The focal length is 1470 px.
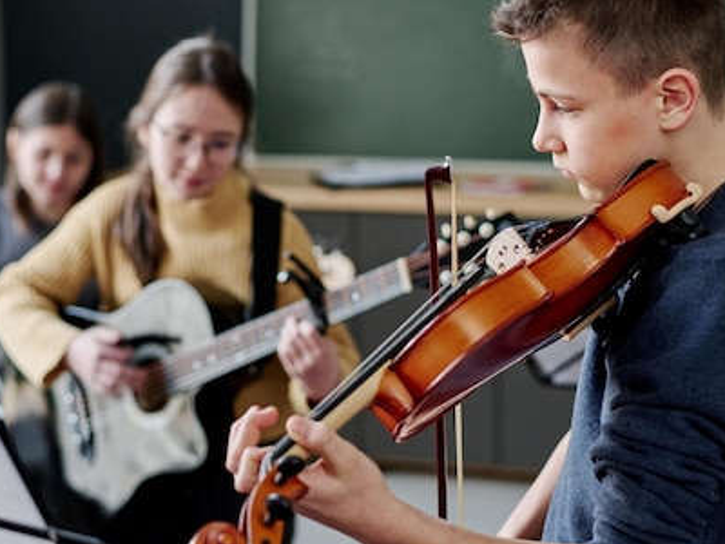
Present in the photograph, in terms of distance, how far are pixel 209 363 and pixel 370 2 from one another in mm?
2196

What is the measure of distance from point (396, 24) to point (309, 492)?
345cm

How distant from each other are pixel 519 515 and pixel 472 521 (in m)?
2.33

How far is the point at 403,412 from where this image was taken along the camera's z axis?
1131 millimetres

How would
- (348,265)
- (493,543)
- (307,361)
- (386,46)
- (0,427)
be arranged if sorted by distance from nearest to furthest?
(493,543), (0,427), (307,361), (348,265), (386,46)

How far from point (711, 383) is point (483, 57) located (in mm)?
3291

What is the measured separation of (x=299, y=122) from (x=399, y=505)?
3463 millimetres

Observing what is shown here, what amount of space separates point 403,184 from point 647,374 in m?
3.00

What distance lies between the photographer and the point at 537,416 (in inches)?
156

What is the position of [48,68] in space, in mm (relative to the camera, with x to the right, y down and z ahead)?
(-1034, -670, 4808)

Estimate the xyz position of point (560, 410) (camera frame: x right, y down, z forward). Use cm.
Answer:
(53, 37, 395)

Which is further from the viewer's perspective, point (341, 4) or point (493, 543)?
point (341, 4)

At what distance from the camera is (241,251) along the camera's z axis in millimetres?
2380

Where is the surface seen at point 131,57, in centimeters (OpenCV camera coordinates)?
(-75, -69, 472)

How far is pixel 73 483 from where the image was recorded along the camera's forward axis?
2.59 m

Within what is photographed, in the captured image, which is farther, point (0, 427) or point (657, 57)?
point (0, 427)

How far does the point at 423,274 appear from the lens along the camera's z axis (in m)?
2.30

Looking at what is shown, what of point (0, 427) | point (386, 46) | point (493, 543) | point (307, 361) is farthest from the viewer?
point (386, 46)

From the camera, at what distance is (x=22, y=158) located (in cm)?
317

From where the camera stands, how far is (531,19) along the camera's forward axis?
1.16m

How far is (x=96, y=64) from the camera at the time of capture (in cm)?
476

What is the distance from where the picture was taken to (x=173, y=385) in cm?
248

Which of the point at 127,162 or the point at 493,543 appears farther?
the point at 127,162
